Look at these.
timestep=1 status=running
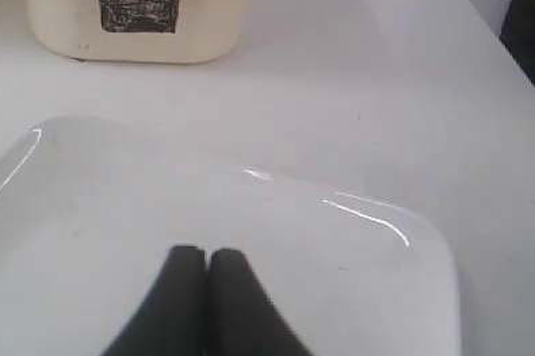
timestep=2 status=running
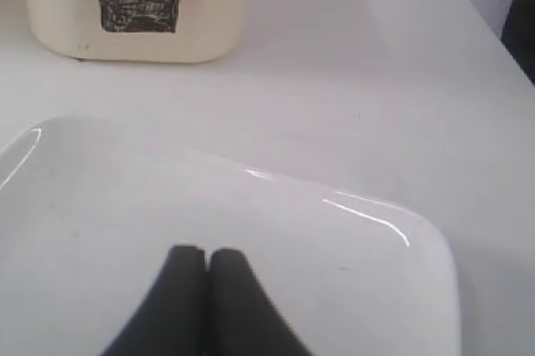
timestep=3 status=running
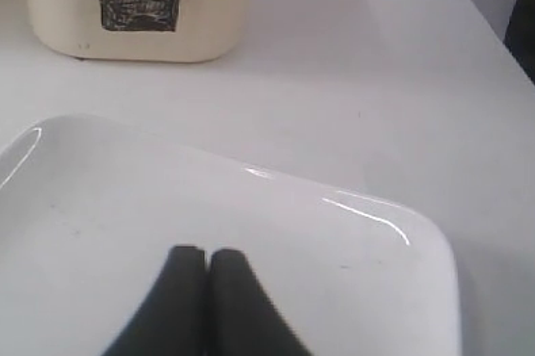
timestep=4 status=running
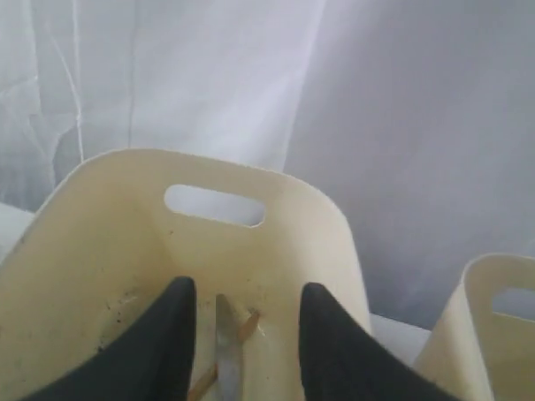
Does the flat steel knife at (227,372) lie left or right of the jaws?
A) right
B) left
B
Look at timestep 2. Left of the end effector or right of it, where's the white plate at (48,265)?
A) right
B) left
B
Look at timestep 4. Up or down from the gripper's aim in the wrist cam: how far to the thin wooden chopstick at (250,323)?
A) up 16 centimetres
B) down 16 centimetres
B
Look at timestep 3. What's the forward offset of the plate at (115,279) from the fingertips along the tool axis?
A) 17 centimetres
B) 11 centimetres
A
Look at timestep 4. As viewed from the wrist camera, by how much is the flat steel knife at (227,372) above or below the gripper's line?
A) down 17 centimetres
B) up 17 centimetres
A
